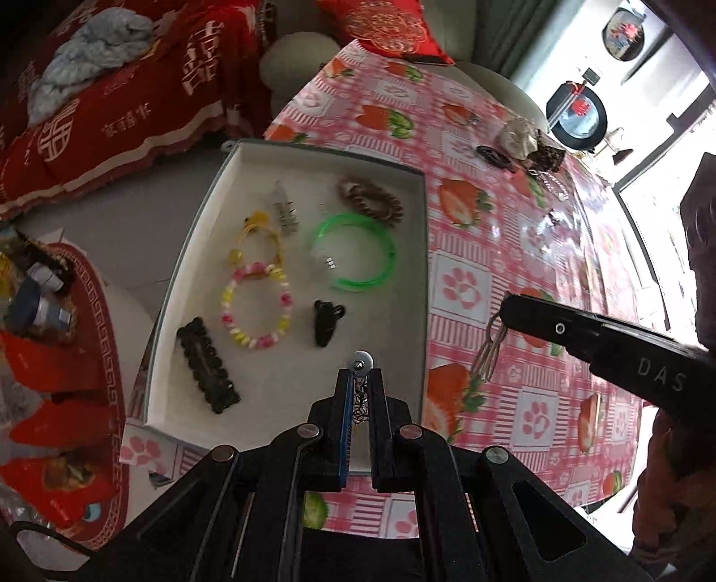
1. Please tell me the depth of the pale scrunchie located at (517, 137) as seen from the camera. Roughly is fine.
Somewhere near 373 mm.
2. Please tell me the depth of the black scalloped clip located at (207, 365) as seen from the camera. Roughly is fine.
Somewhere near 192 mm.
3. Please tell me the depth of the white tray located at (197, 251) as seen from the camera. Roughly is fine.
Somewhere near 215 mm.
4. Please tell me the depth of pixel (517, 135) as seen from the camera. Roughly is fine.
Somewhere near 375 mm.
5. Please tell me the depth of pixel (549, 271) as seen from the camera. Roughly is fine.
Somewhere near 318 mm.
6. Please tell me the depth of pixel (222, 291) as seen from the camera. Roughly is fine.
Somewhere near 219 mm.
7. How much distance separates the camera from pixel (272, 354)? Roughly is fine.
212 mm from the camera.
